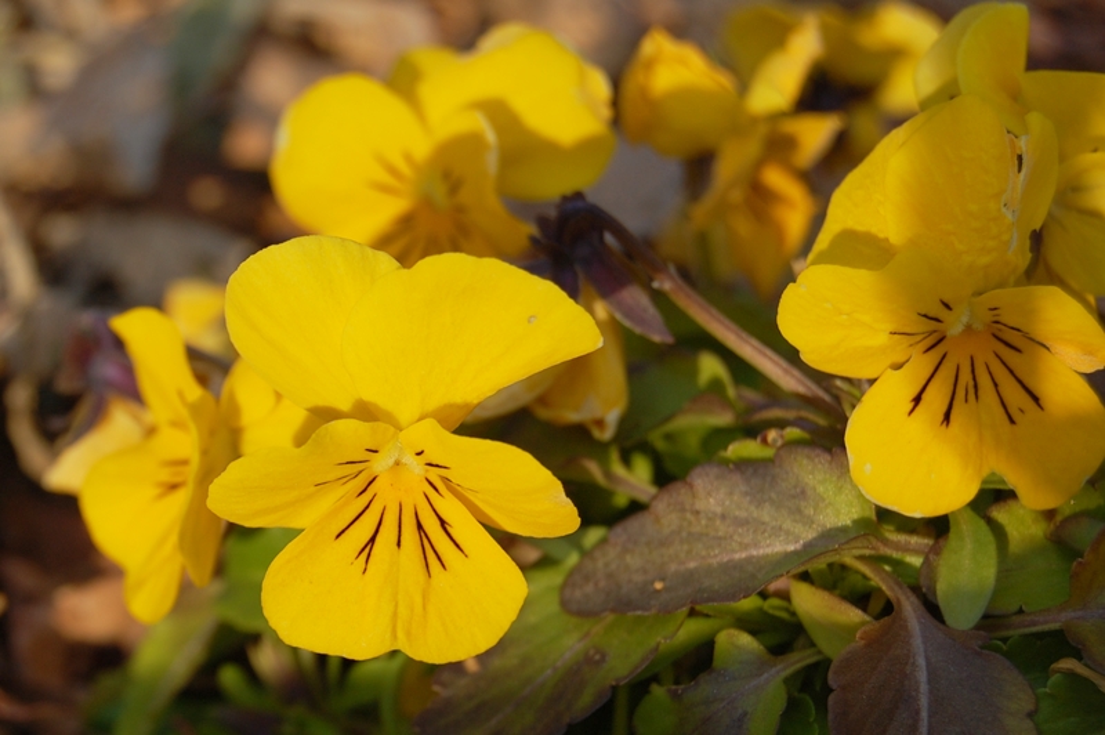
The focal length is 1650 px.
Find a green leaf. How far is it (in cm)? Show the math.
Position in the image: (725, 535)
Edges: (562, 596), (858, 491)
Size in the image = √((858 − 562)² + (596 − 491)²) = 314 px
True size ≈ 3.6 cm
Distance from the camera = focal length × true size ÷ size in the image = 1650 × 3.6 ÷ 314 = 18.9 cm
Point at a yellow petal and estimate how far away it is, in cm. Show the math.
Position in the image: (394, 578)
Edges: (264, 583), (521, 575)
Size in the image = √((521 − 264)² + (583 − 575)²) = 257 px
True size ≈ 2.7 cm
Distance from the camera = focal length × true size ÷ size in the image = 1650 × 2.7 ÷ 257 = 17.3 cm
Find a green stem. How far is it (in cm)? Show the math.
Position in the image: (723, 323)
Edges: (596, 213), (841, 420)
Size in the image = √((841 − 596)² + (420 − 213)²) = 321 px
True size ≈ 3.9 cm
Distance from the camera = focal length × true size ÷ size in the image = 1650 × 3.9 ÷ 321 = 20.0 cm
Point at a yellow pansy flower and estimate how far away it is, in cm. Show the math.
Position in the image: (395, 441)
Edges: (391, 259), (399, 648)
Size in the image = √((399 − 391)² + (648 − 259)²) = 389 px
True size ≈ 4.1 cm
Distance from the camera = focal length × true size ÷ size in the image = 1650 × 4.1 ÷ 389 = 17.4 cm
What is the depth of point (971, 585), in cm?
18.1
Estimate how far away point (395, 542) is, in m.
0.177
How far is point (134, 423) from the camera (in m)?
0.235
